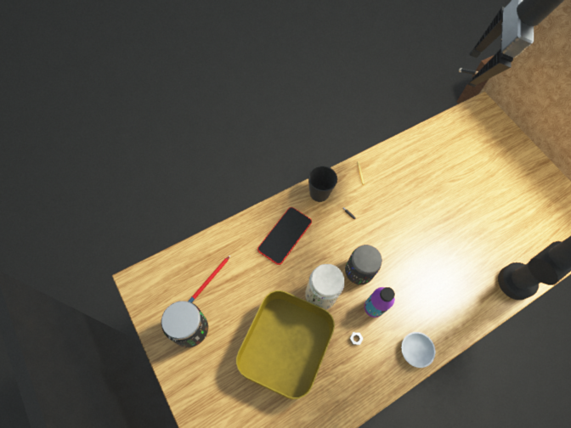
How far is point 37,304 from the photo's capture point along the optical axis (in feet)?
2.860

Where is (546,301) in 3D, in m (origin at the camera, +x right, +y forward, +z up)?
(1.290, 1.974, -0.429)

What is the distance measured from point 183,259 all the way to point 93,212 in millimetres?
1288

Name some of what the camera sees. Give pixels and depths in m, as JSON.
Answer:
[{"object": "bowl", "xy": [418, 349], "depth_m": 0.949}, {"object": "pen", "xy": [209, 279], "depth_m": 1.000}, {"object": "jar", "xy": [325, 285], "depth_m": 0.872}]

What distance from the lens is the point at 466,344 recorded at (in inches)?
37.84

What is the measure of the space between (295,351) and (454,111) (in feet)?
2.850

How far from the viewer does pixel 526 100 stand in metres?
1.177

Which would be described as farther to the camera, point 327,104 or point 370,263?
point 327,104

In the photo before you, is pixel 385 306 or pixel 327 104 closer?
pixel 385 306

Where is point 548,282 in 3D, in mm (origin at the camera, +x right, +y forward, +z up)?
(574, 872, -149)

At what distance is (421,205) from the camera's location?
1115mm

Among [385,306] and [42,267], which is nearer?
[385,306]

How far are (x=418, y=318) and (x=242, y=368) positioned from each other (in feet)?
1.417

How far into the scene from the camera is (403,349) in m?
0.931

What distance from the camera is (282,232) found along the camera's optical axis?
106.0 cm

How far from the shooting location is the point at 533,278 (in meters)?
0.924

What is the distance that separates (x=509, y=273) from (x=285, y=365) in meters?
0.593

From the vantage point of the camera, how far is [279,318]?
0.973m
